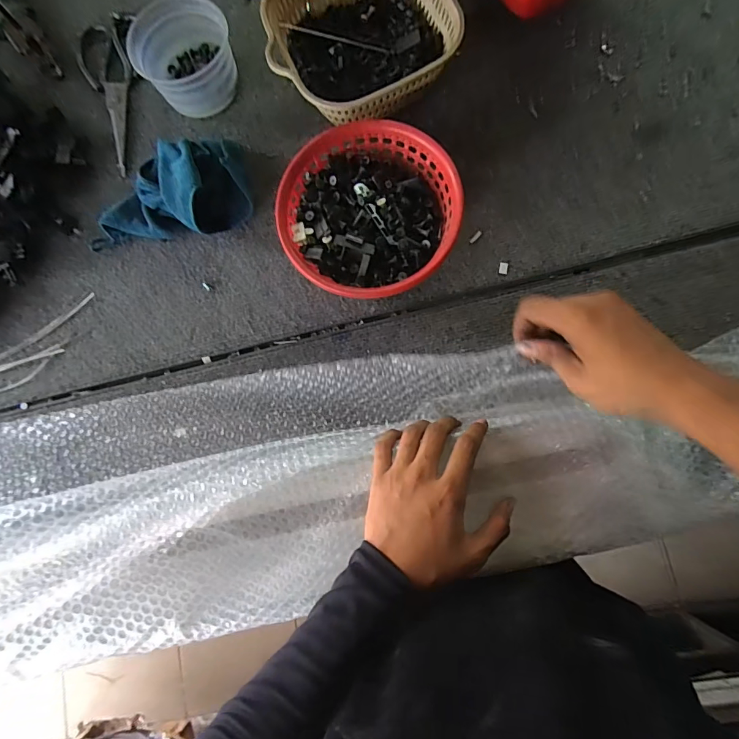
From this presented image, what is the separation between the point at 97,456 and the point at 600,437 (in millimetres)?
545

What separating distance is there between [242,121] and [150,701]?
1656 mm

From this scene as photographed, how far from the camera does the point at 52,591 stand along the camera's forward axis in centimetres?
41.5

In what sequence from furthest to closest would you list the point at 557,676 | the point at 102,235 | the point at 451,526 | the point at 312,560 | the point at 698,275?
the point at 102,235, the point at 698,275, the point at 312,560, the point at 451,526, the point at 557,676

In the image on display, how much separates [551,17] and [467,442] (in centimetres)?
52.5

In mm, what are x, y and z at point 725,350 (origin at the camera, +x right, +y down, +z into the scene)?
(361, -20, 435)

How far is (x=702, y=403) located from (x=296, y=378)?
36.3 centimetres

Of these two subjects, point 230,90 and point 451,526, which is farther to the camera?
point 230,90

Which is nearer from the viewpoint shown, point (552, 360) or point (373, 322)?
point (552, 360)

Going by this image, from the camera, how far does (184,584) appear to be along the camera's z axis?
0.421 meters

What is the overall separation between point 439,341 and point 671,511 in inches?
11.10

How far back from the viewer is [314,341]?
0.502 meters

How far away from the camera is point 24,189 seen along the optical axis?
51.5 centimetres

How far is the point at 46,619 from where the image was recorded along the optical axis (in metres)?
0.414

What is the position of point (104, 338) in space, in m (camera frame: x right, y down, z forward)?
(-0.324, -0.038, 0.525)

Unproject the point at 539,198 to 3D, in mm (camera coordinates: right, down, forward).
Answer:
(199, -199, 502)

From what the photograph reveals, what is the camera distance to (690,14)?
0.513 metres

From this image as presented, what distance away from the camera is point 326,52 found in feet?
1.674

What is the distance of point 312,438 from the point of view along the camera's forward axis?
0.465 meters

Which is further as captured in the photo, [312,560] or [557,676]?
[312,560]

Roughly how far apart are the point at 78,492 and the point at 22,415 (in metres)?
0.160

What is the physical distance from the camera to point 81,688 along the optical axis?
4.345 feet

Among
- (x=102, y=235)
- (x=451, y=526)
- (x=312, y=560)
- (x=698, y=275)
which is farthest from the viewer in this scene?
(x=102, y=235)
